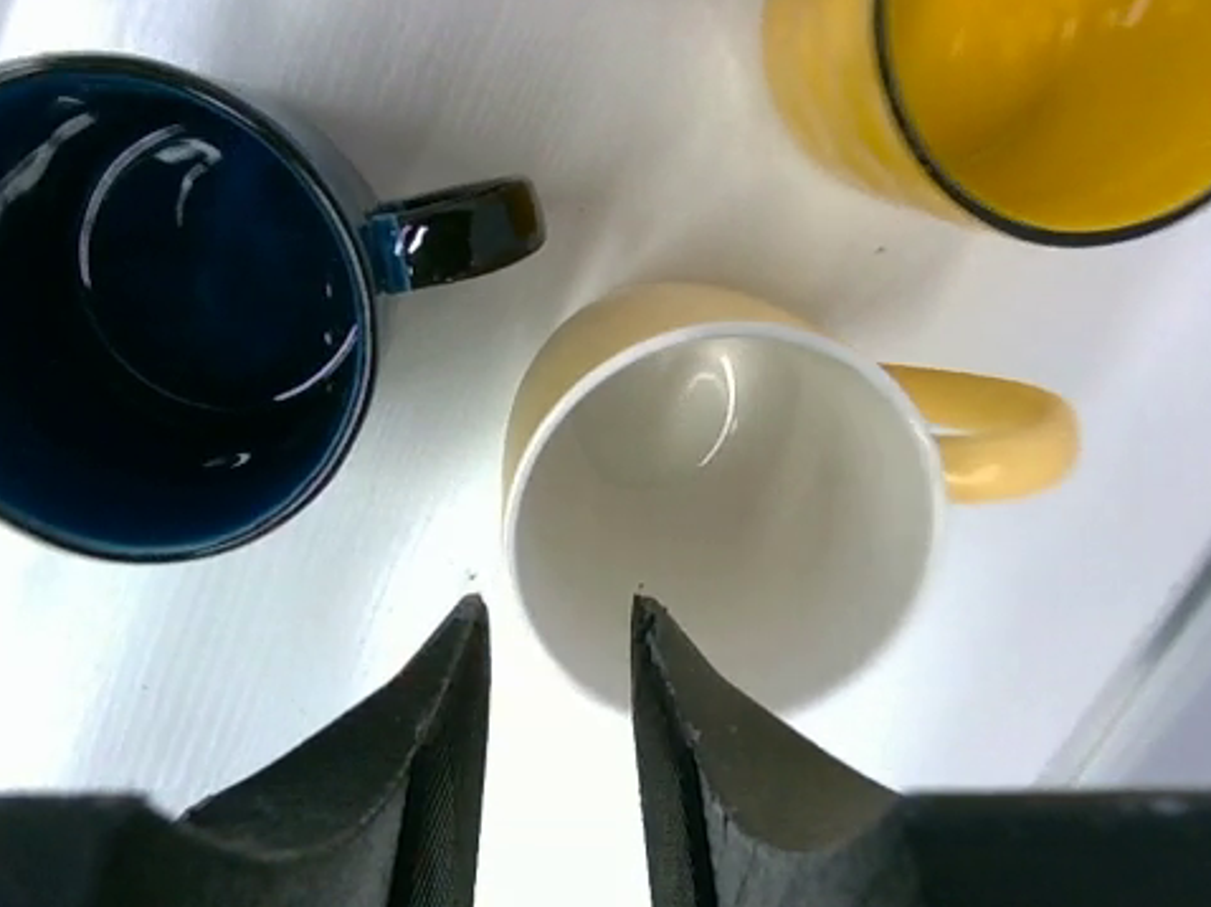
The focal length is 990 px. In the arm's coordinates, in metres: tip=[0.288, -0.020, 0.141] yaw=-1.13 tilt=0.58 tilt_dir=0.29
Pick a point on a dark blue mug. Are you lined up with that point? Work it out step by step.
Dark blue mug: pixel (122, 279)
Where the gripper would land: (541, 547)
Gap right in the picture ≈ -0.097 m
Gap up in the picture ≈ 0.041 m
Picture right, in the arm's axes = (cos(yaw), sin(yaw)) = (cos(-1.13), sin(-1.13)) = (0.427, -0.904)
Picture up, in the arm's axes = (-sin(yaw), cos(yaw)) = (0.904, 0.427)
Move = gap right × picture right + gap up × picture up = -0.097 × (0.427, -0.904) + 0.041 × (0.904, 0.427) = (-0.004, 0.105) m
New position = tip + move = (0.288, -0.020) + (-0.004, 0.105) = (0.284, 0.085) m
Distance to move = √((-0.004)² + 0.105²) = 0.105 m
Lined up (within 0.02 m)? 0.105 ≥ 0.02, so no
